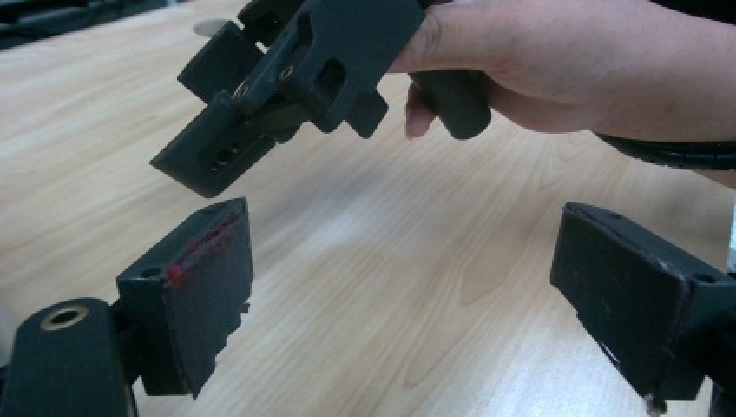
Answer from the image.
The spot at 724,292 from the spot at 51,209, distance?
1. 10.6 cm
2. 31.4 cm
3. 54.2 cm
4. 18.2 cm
2
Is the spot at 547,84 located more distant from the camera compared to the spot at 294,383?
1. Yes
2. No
2
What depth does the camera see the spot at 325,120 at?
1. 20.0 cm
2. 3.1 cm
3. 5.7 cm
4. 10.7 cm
4
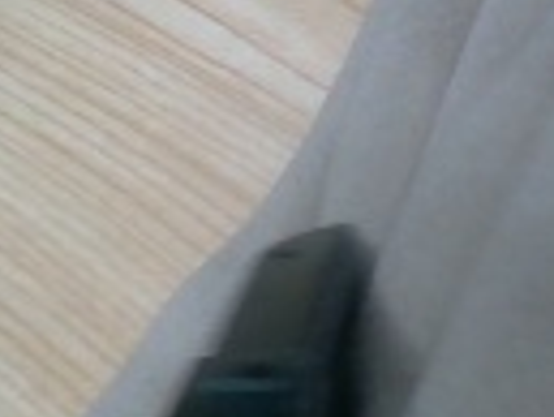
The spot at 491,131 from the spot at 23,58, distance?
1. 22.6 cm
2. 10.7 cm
2
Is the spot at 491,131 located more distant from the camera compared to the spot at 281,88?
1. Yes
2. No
2
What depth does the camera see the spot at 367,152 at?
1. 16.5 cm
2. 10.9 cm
2
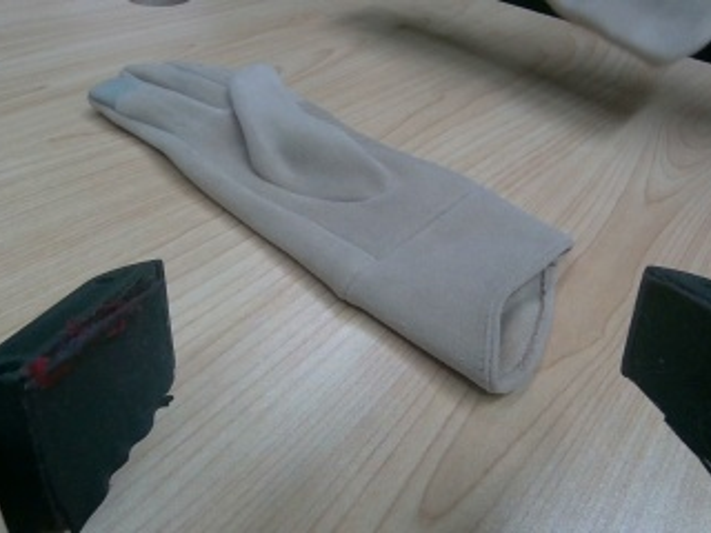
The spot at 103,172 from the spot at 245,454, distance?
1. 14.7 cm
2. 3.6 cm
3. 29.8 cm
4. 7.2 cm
1
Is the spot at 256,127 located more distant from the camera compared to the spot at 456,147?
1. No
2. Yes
1
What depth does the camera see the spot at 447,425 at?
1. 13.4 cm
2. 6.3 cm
1
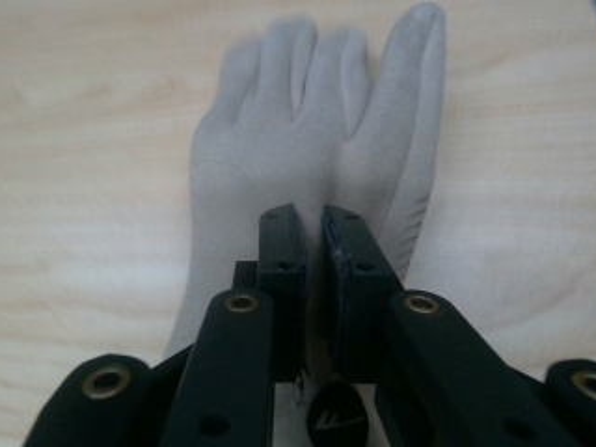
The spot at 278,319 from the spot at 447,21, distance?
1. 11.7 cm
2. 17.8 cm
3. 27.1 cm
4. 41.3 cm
2
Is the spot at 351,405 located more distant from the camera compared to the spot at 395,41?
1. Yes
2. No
2
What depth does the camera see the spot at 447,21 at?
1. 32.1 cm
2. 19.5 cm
2
